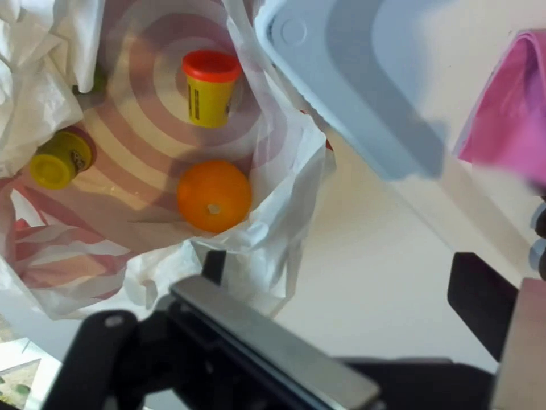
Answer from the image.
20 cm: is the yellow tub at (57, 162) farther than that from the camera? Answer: yes
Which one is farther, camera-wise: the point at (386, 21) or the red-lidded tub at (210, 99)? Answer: red-lidded tub at (210, 99)
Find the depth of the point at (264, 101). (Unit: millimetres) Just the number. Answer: 379
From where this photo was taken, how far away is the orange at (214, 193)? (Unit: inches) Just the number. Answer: 16.2
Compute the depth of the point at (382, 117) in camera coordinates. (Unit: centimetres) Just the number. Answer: 25.3
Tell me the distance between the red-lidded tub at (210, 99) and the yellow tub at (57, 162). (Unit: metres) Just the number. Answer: 0.156
